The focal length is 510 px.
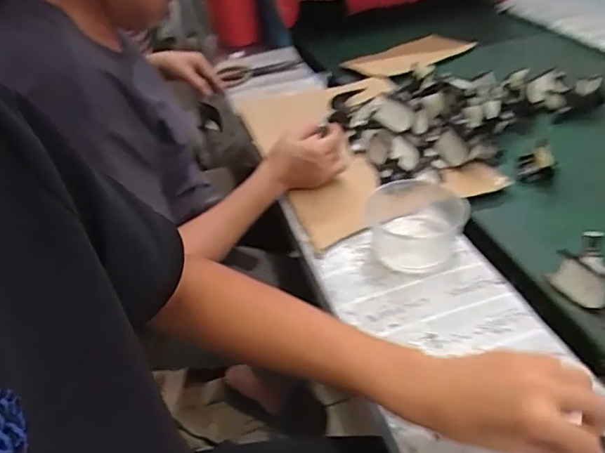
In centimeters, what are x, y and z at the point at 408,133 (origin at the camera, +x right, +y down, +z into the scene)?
(16.5, -14.5, 78.9)

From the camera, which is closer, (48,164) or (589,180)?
(48,164)

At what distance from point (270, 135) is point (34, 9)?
1.928 ft

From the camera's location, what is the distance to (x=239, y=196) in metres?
0.771

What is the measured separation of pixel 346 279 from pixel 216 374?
1.889ft

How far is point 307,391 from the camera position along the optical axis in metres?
1.087

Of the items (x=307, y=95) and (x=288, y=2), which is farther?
(x=288, y=2)

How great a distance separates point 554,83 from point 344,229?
0.538 meters

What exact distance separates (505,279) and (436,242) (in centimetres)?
9.5

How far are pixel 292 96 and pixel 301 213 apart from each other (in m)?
0.428

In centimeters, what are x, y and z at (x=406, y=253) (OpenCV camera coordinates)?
(12.2, 3.2, 59.7)

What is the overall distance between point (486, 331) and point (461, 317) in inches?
1.15

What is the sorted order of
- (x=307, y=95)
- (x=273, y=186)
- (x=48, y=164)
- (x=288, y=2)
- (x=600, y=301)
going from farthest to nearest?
(x=288, y=2), (x=307, y=95), (x=273, y=186), (x=600, y=301), (x=48, y=164)

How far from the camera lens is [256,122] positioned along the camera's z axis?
1.100m

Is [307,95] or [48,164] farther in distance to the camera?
[307,95]

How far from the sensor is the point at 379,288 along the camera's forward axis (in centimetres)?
59.4

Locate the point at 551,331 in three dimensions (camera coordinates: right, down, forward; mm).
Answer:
(257, 108, 524)

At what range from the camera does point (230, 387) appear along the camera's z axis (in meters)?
1.073

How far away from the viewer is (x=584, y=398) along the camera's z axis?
0.355 meters

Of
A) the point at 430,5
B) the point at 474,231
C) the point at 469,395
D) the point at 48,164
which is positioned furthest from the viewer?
the point at 430,5

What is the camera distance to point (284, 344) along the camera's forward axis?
1.368 feet

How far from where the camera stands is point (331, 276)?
24.69 inches

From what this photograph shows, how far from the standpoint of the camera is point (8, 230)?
8.95 inches
